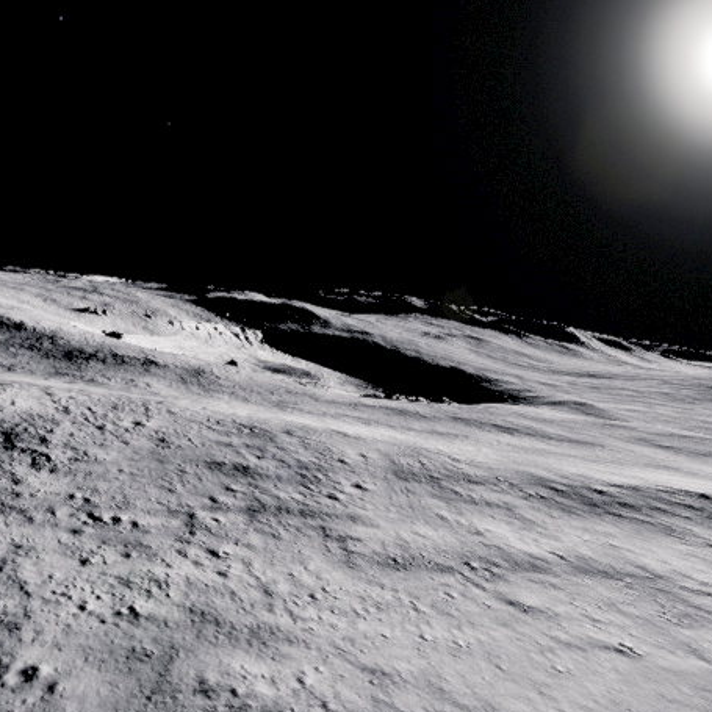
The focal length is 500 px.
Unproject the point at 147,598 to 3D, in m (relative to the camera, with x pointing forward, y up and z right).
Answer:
(17.93, -8.72, -7.34)

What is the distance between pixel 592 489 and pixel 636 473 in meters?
13.9

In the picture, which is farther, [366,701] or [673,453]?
[673,453]

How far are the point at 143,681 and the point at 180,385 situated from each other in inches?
2815

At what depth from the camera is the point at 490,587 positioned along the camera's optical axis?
2069cm

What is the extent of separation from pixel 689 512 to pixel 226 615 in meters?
34.7

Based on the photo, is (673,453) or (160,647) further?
(673,453)

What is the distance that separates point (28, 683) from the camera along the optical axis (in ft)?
43.1

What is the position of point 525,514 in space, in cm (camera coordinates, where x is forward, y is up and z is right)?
(3190, -1055, 1115)

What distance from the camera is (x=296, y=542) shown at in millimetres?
23937

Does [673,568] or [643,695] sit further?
[673,568]

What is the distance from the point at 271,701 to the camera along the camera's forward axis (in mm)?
12714

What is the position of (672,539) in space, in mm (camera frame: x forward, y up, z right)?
(29932, -11654, 19881)

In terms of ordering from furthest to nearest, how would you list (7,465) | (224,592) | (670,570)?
(7,465), (670,570), (224,592)

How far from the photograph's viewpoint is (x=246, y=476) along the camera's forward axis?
108 ft

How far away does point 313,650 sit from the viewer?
15.2m

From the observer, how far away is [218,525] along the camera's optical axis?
25.1m

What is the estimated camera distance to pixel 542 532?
2883 centimetres

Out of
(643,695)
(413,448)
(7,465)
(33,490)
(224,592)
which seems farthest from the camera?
(413,448)

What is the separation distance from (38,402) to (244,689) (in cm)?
3782

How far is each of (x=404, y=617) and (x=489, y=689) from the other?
4.53m

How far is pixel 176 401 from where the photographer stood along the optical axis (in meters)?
60.0

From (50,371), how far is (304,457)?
58.1 metres
